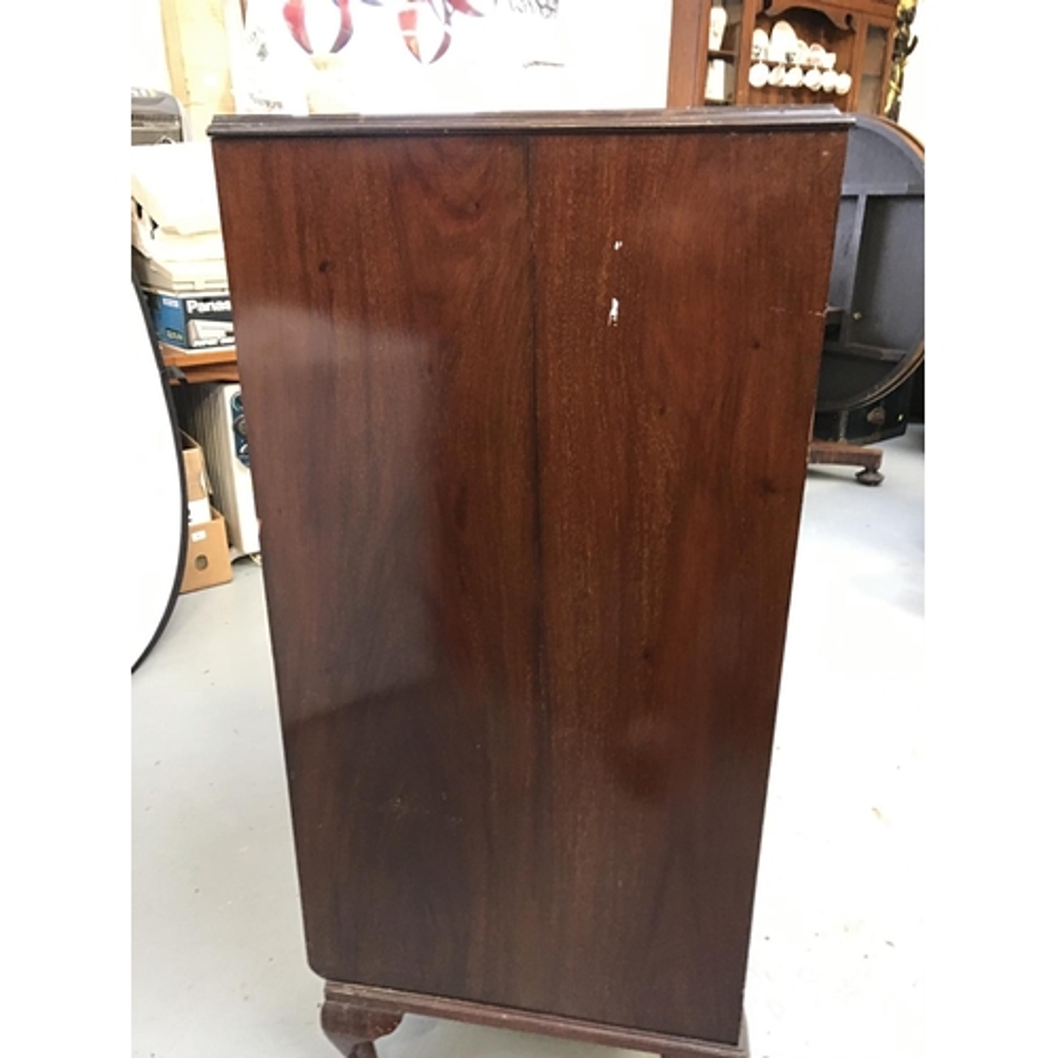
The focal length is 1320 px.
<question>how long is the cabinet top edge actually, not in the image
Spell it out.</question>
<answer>Five hundred twenty-six millimetres</answer>
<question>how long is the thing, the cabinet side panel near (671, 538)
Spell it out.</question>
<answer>Eight hundred one millimetres</answer>
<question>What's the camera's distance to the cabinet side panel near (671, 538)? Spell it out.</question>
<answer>One thousand one hundred ninety-three millimetres</answer>
